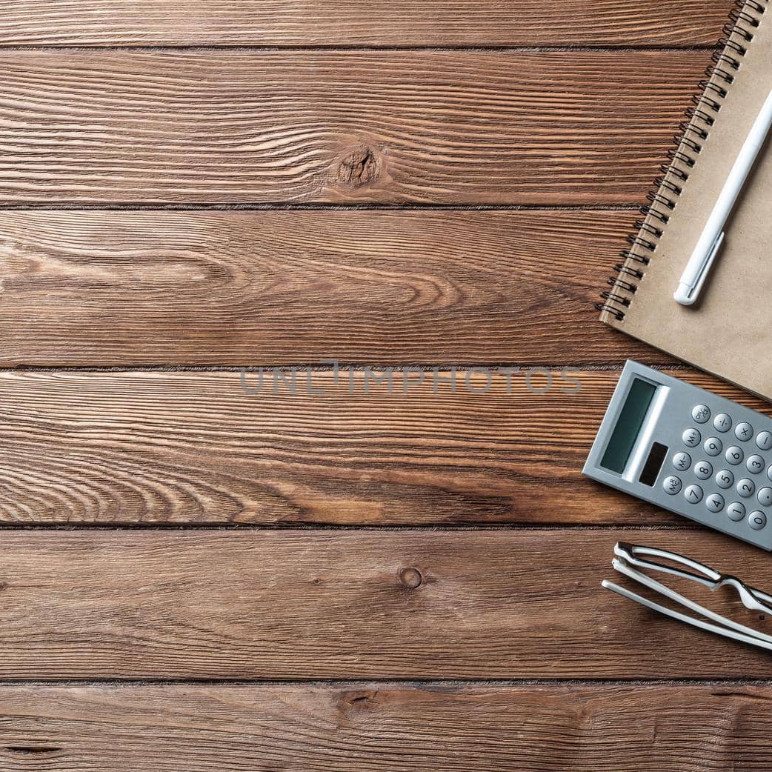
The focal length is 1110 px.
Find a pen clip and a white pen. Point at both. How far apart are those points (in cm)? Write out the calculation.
Pen clip: at (702, 273), depth ≈ 59.6 cm
White pen: at (730, 196), depth ≈ 59.6 cm
Difference across the image ≈ 4.4 cm
Depth difference = 59.6 - 59.6 = 0.0 cm
Straight-line distance = √(difference across the image² + depth difference²) = √(4.4² + 0.0²) = 4.4 cm
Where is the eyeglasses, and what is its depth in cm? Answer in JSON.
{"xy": [720, 623], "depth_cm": 59.6}
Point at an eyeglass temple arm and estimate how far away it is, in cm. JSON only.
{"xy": [725, 621], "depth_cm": 58.5}
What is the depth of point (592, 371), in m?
0.610
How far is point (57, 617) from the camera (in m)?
0.607
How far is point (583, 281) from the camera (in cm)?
61.1
